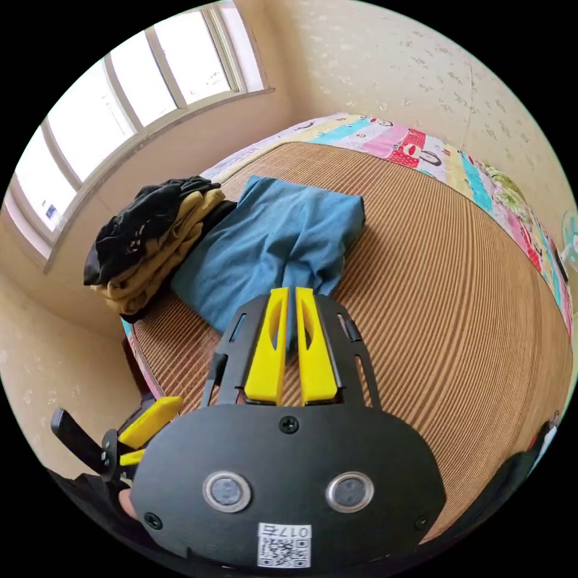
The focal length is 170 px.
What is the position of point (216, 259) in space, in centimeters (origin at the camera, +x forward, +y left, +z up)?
(19.0, 8.4, 4.3)

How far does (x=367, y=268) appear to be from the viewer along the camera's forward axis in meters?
0.16

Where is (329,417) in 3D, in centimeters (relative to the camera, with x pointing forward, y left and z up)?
(4.5, -1.4, -3.9)

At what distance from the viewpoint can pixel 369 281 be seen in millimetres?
155

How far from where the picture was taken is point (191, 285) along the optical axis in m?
0.18

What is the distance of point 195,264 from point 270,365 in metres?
0.17

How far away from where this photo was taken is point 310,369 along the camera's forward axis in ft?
0.22

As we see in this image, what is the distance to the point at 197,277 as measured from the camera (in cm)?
18.5

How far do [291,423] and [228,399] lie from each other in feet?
0.09

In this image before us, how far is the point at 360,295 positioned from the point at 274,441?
0.14m

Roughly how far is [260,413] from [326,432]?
2.2 centimetres

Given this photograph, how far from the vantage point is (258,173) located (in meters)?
0.30

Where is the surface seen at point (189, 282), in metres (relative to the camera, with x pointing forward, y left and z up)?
(0.185, 0.116, 0.015)

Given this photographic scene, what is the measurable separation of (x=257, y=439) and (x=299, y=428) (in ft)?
0.04

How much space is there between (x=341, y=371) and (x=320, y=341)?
18 mm

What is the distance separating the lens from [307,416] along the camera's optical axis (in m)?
0.05

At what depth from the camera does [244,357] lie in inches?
2.81

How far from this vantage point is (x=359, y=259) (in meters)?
0.17
